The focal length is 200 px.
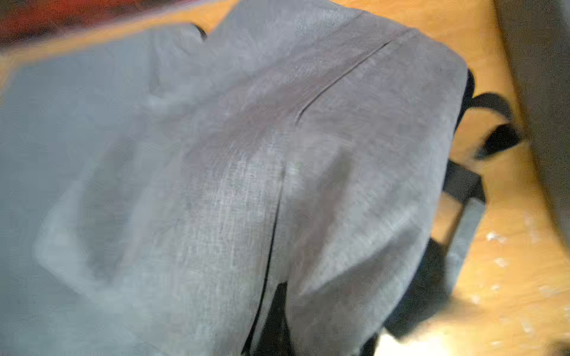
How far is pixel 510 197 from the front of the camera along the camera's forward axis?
215mm

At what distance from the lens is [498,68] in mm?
245

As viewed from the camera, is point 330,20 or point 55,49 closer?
point 330,20

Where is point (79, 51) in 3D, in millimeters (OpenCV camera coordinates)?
(-328, -187, 314)

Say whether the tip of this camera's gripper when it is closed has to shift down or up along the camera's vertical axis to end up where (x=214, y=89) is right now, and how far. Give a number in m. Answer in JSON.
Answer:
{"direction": "up", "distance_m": 0.153}

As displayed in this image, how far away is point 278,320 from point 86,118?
378 mm

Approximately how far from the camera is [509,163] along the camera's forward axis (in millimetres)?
222

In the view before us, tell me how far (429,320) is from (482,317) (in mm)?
51

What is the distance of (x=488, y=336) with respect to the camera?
19.1 cm

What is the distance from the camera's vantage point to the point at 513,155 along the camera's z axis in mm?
223

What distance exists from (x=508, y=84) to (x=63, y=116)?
1.953 feet

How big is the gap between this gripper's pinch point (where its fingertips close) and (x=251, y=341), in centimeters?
7.9

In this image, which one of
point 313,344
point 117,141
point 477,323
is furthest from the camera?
point 117,141

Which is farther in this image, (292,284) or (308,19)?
(308,19)

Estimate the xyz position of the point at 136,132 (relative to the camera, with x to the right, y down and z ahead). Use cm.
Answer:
(-19.8, -5.5, 26.2)

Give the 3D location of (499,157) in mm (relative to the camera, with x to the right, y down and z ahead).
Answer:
(240, -21, 224)

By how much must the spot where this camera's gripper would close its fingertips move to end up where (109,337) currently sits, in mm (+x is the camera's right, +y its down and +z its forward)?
(-174, 96, 99)

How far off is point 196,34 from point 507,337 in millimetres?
493

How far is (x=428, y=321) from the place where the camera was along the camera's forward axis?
198 millimetres

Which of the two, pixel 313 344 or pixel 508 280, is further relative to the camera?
pixel 508 280

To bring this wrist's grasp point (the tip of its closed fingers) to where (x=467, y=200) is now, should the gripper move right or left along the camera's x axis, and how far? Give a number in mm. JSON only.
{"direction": "right", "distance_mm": 192}

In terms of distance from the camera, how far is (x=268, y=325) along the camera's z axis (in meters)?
0.07

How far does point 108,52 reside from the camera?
30.4 cm

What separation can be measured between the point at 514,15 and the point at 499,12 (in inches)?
1.21

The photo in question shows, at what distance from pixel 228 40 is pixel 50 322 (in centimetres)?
34.6

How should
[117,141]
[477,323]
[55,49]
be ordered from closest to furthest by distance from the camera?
[477,323] < [117,141] < [55,49]

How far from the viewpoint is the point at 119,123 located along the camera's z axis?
27.4 centimetres
